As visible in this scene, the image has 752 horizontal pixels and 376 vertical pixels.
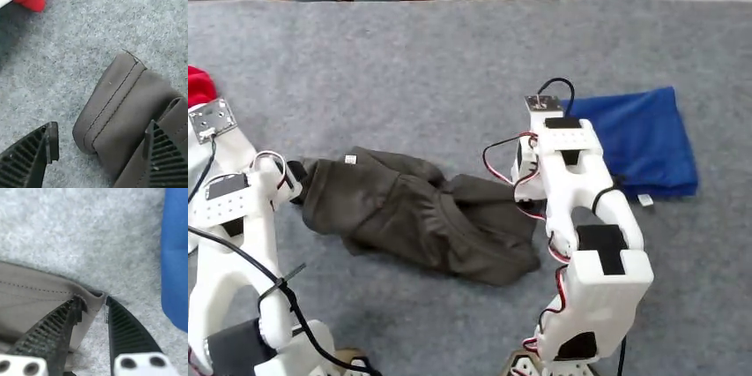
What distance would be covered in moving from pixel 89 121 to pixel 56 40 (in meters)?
0.055

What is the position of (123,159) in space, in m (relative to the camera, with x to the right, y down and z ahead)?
(0.017, 0.038, 0.155)

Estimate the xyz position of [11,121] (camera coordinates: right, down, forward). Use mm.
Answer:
(-51, 17, 158)

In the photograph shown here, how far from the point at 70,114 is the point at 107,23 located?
2.51 inches

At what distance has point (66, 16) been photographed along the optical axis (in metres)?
0.165

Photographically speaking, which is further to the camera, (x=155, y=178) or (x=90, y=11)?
(x=90, y=11)

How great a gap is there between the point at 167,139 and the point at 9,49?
0.106m

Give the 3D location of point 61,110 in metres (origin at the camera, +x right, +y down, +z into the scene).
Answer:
(-0.021, 0.010, 0.164)

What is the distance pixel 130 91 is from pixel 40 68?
0.189 feet

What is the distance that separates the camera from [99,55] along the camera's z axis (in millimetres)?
168

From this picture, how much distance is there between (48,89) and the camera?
0.533 feet

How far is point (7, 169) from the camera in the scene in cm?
9.3

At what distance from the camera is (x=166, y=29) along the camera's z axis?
0.176 m

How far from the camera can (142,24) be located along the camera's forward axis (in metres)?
0.173

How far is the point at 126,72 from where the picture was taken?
15.8 cm

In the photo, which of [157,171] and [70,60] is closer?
[157,171]

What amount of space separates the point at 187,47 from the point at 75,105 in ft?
0.275

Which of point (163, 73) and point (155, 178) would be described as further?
point (163, 73)

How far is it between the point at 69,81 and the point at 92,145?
1.64 inches

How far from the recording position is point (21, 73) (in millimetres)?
160

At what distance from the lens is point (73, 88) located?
0.541 ft
